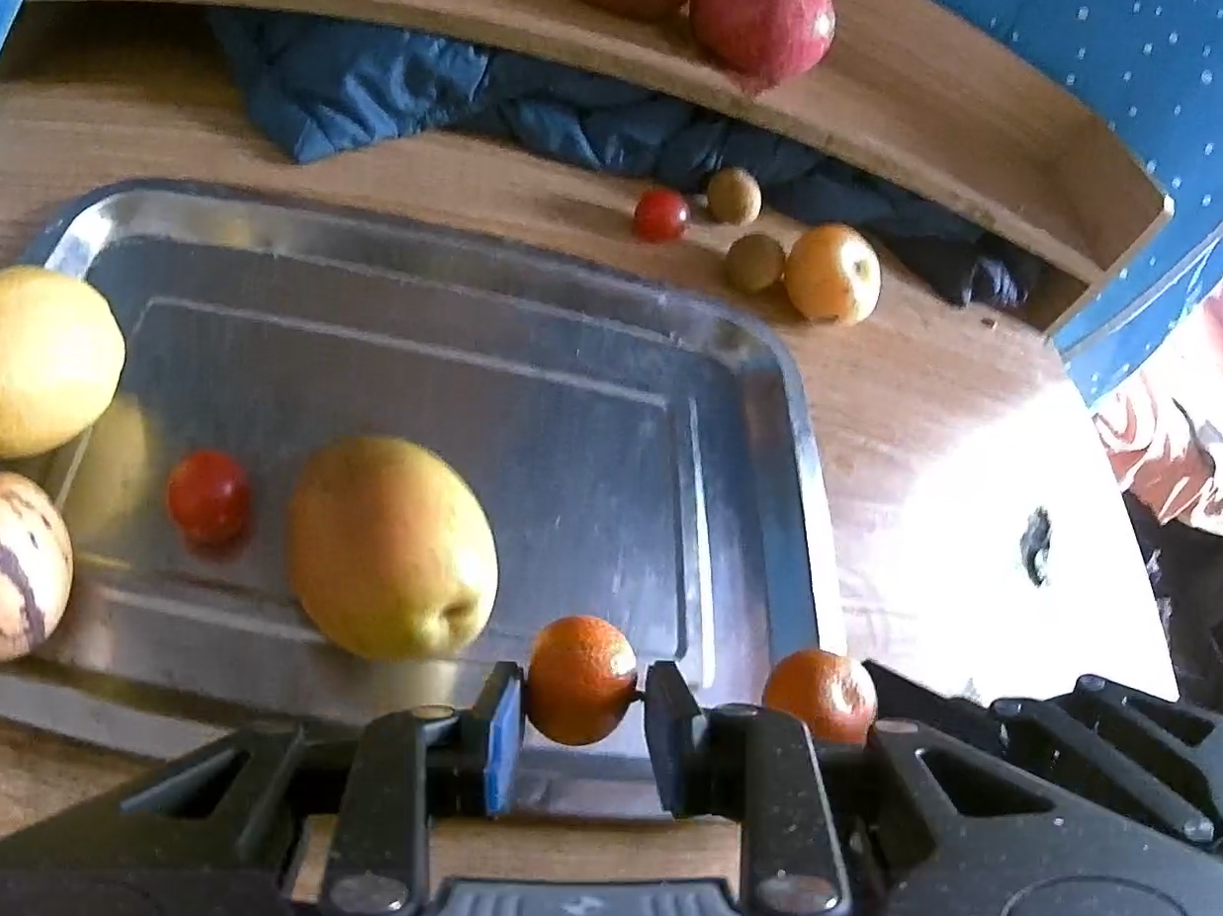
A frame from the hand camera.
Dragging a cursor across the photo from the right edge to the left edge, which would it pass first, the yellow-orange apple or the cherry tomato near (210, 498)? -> The yellow-orange apple
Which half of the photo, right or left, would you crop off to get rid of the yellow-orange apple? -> Right
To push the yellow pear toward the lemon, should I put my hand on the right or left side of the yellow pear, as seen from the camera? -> Right
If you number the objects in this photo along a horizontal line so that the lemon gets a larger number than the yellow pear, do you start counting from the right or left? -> Right
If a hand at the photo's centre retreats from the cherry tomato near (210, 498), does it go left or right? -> Right
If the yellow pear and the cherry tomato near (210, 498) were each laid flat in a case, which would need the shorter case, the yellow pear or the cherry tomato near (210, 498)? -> The cherry tomato
